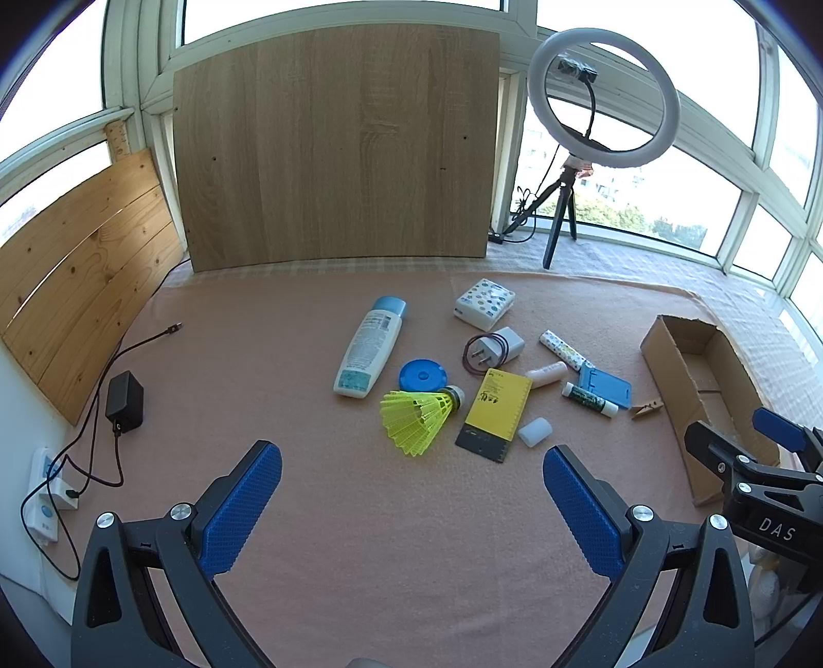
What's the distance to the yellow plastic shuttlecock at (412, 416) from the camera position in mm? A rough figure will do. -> about 274 millimetres
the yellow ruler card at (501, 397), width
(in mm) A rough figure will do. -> about 50 millimetres
